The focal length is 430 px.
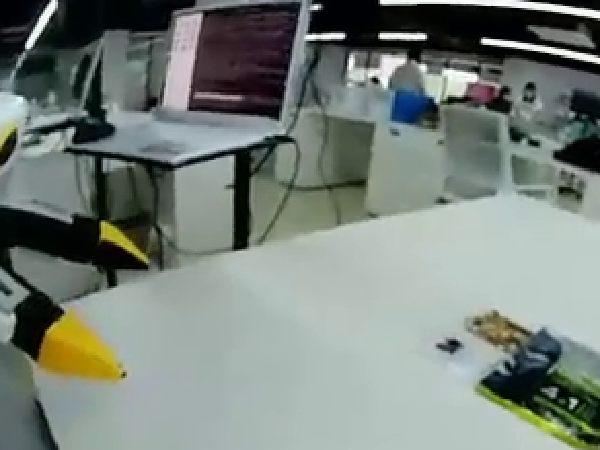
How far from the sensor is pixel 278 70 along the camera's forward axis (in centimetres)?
71.6

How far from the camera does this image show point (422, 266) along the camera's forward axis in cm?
56.2

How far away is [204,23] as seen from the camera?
31.26 inches

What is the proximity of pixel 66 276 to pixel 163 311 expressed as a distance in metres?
1.508

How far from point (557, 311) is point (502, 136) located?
60.30 inches

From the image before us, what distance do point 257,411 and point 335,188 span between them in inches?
147.49

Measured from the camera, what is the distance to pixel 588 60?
4421 mm

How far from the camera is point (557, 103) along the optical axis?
15.664 ft

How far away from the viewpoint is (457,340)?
15.15 inches

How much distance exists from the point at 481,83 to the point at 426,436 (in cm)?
574.4

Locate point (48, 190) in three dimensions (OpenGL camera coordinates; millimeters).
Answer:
(-1000, 180, -1516)

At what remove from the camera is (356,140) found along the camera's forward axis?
397.0 centimetres

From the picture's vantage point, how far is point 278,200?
11.740ft

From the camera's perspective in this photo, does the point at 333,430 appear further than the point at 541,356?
No

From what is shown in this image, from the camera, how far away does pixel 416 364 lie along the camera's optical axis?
0.348 m

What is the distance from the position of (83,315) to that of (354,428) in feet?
0.990

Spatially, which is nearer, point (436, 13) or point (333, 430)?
point (333, 430)

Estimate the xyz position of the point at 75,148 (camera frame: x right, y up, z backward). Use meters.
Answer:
(-0.402, 0.149, -0.696)

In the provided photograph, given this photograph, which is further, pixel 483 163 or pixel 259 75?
pixel 483 163

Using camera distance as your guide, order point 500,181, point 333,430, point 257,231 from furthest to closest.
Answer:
point 257,231, point 500,181, point 333,430

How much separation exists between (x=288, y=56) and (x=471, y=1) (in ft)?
16.691

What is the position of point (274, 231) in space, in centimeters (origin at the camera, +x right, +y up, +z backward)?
(-16.9, -3.9, -287.4)

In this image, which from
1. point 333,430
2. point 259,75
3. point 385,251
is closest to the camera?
point 333,430
